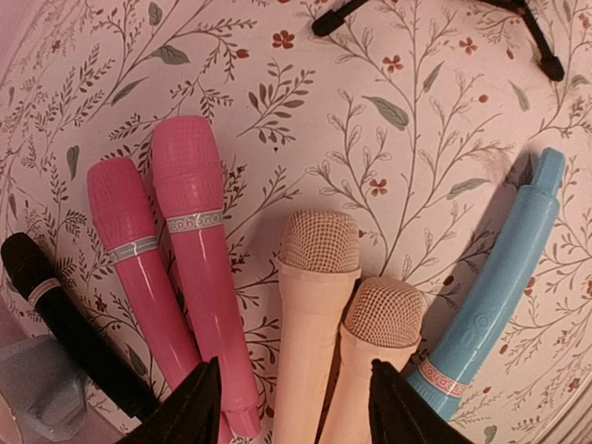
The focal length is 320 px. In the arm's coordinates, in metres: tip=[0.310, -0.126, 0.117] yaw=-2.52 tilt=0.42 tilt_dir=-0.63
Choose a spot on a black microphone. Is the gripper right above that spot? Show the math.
Black microphone: at (31, 273)
Where the gripper would land: (313, 309)
Offset right in the image ~ -0.246 m
Offset up in the image ~ -0.001 m
Image right, in the arm's axes = (cos(yaw), sin(yaw)) = (cos(-2.52), sin(-2.52)) = (-0.813, -0.582)
Image up, in the arm's axes = (-sin(yaw), cos(yaw)) = (0.582, -0.813)
Move = offset right * image right + offset up * image up = -0.246 * (-0.813, -0.582) + (-0.001) * (0.582, -0.813) = (0.199, 0.144) m
Goal = tip + move = (0.310, -0.126) + (0.199, 0.144) = (0.509, 0.018) m
Length of the move = sqrt(0.199**2 + 0.144**2) = 0.246 m
Lined up (within 0.02 m)? 0.246 >= 0.02, so no
